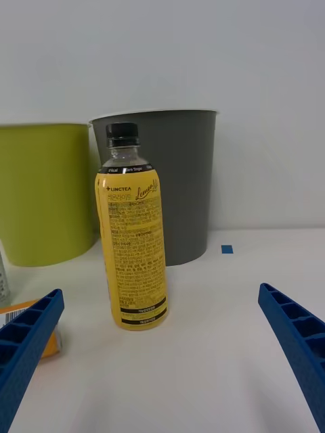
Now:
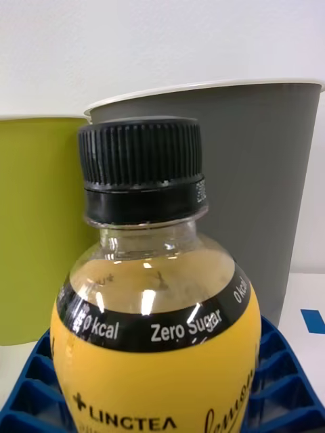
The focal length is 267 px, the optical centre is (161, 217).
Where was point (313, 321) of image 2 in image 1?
[226, 249]
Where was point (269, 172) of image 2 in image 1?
[183, 151]
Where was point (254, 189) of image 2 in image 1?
[176, 160]
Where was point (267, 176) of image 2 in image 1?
[182, 153]
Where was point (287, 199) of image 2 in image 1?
[196, 167]
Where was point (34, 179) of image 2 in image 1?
[56, 159]
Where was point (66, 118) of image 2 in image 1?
[75, 124]
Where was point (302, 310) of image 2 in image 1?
[222, 245]
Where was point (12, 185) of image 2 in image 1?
[44, 162]
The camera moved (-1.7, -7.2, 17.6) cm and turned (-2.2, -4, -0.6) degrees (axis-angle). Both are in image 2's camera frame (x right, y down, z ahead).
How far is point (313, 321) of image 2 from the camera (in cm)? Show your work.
Same point in image 1: (226, 249)
Lens distortion: small
Corrected for the turn = (226, 249) rotated by (2.2, 4, 0.6) degrees = (246, 240)
Disparity in y = 240 - 321 = -81 px
Pixels from centre = 240 - 217 = 23 px
Depth = (focal length * move down - pixels from centre * move ahead) / disparity = (267 * (-7.2) - 23 * 17.6) / (-81) = (-1922.4 - 404.8) / (-81) = -2327.2 / (-81) = 28.7 cm
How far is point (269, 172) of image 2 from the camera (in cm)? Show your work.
Same point in image 1: (183, 151)
Lens distortion: small
Corrected for the turn = (183, 151) rotated by (2.2, 4, 0.6) degrees = (203, 140)
Disparity in x = 203 - 269 = -66 px
Pixels from centre = 203 - 161 = 42 px
Depth = (focal length * move right - pixels from centre * move ahead) / disparity = (267 * (-1.7) - 42 * 17.6) / (-66) = (-453.9 - 739.2) / (-66) = -1193.1 / (-66) = 18.1 cm
